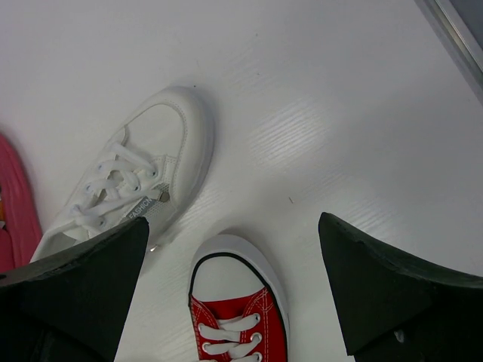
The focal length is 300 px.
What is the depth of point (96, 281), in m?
0.10
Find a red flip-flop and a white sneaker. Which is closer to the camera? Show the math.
Red flip-flop: at (20, 237), depth ≈ 29.8 cm
White sneaker: at (148, 173), depth ≈ 25.3 cm
Comparison: 25.3 < 29.8
Closer: white sneaker
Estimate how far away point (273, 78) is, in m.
0.29
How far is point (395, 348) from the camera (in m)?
0.08
